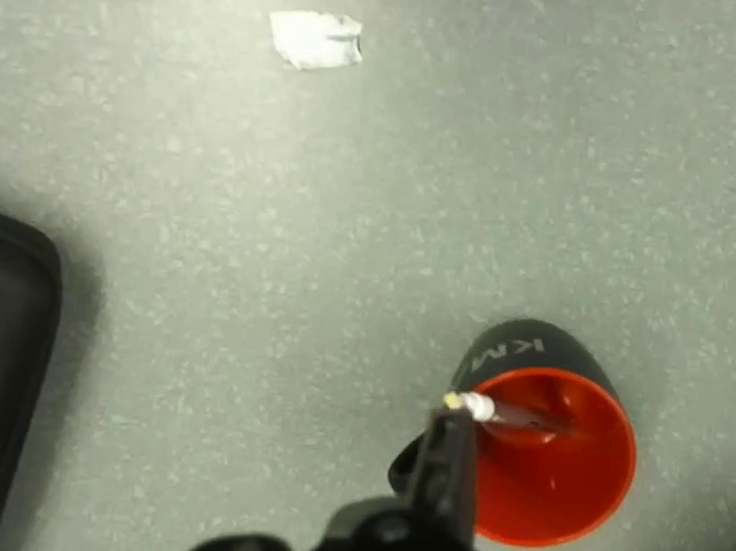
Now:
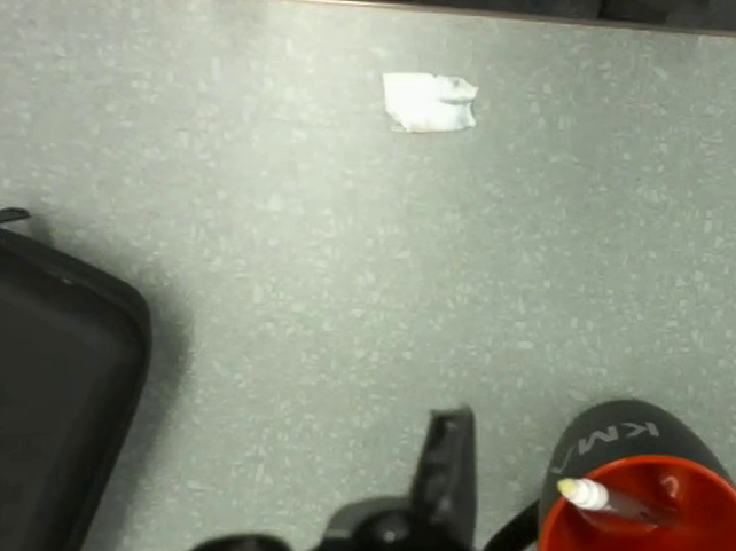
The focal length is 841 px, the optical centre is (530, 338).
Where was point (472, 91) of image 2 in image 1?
[358, 27]
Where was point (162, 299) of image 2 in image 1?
[70, 242]
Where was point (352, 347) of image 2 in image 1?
[261, 281]
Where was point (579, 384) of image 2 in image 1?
[478, 306]
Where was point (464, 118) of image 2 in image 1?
[352, 54]
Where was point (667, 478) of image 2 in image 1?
[561, 390]
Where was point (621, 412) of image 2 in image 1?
[516, 331]
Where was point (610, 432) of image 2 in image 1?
[500, 349]
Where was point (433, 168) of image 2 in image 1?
[325, 105]
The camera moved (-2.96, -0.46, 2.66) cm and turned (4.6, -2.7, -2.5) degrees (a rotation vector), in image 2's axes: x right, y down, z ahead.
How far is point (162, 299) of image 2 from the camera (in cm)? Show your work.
Same point in image 1: (70, 242)
Lens distortion: small
Corrected for the turn = (70, 242) rotated by (-4.6, 2.7, 2.5) degrees = (126, 293)
Disparity in x = 126 - 162 = -36 px
Pixels from centre = 126 - 530 = -404 px
Depth = (focal length * move right - pixels from centre * move ahead) / disparity = (841 * (-2.96) - (-404) * 2.66) / (-36) = (-2489.36 - (-1074.64)) / (-36) = -1414.72 / (-36) = 39.3 cm
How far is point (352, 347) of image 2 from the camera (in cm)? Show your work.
Same point in image 1: (261, 281)
Lens distortion: small
Corrected for the turn = (261, 281) rotated by (-4.6, 2.7, 2.5) degrees = (306, 338)
Disparity in x = 306 - 352 = -46 px
Pixels from centre = 306 - 530 = -224 px
Depth = (focal length * move right - pixels from centre * move ahead) / disparity = (841 * (-2.96) - (-224) * 2.66) / (-46) = (-2489.36 - (-595.84)) / (-46) = -1893.52 / (-46) = 41.2 cm
